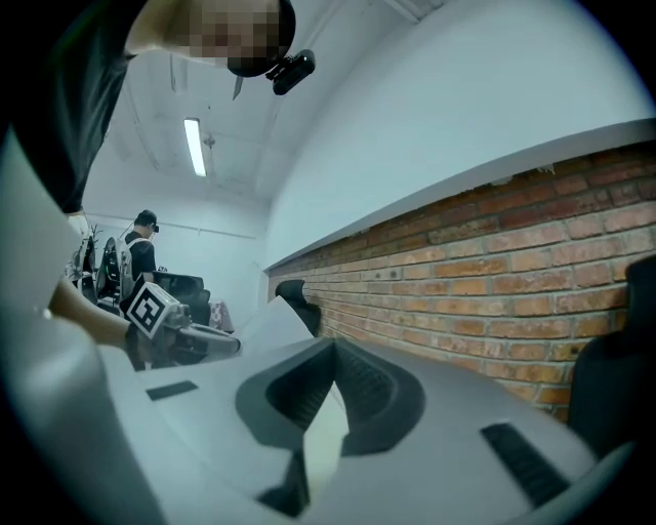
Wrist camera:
> Which one's further back, point (344, 389) or point (308, 132)? Tell me briefly.
The more distant is point (308, 132).
> Which one's further back, point (289, 169) or point (308, 218)? Tell me briefly.
The more distant is point (289, 169).
> Which one's further back, point (234, 251) or point (432, 264)? Tell me briefly.
The more distant is point (234, 251).
> Tell me the distance from the viewpoint to point (306, 126). Tell me briefly.
Around 1.69 metres.
> How long would a straight line from point (234, 251) to point (306, 126) be? Tell me briefly.
2.72 metres or so.
